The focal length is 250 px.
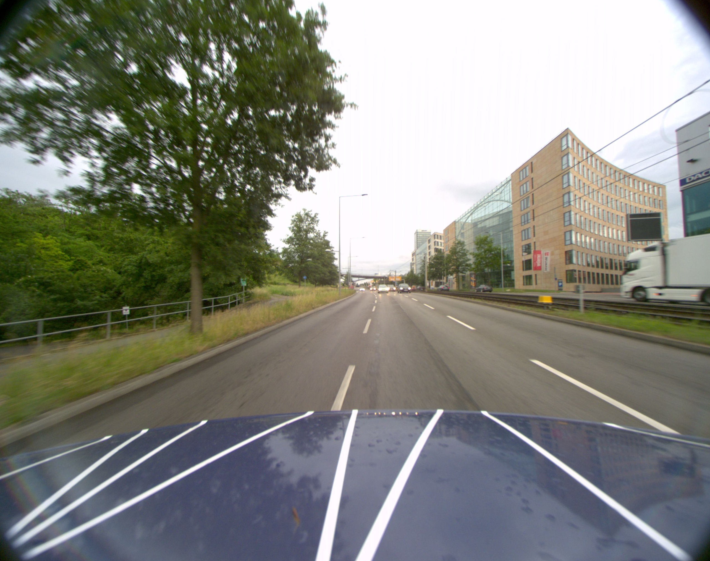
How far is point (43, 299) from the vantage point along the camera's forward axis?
783 inches

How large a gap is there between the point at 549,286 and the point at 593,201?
19.7 m

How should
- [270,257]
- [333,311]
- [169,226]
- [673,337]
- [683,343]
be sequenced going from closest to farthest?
[683,343] → [673,337] → [169,226] → [333,311] → [270,257]

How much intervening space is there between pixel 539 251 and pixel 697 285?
1514 inches

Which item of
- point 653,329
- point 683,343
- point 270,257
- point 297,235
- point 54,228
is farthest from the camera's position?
point 54,228

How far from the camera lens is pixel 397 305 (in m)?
16.8

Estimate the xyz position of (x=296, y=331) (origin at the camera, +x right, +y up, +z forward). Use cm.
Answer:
(-213, -184, 908)

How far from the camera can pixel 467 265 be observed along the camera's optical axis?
70.9m

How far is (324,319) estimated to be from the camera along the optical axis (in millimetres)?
11799

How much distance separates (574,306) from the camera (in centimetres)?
1262

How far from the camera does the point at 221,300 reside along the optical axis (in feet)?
59.6

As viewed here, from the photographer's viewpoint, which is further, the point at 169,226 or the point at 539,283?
the point at 539,283

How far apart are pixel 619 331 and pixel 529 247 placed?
192ft

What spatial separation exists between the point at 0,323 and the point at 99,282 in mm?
6418

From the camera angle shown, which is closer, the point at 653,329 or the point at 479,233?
the point at 653,329

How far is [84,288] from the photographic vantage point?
1919 cm

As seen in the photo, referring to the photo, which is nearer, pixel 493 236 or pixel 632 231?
pixel 632 231

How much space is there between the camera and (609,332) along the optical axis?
6.54m

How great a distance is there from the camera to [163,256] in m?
18.1

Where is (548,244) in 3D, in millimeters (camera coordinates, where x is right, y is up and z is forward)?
(37886, 7014, 49250)

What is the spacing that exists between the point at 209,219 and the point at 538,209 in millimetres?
63126

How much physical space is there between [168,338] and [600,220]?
73.3 m

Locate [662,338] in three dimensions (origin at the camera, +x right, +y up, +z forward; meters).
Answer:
(6.95, -1.32, 5.66)
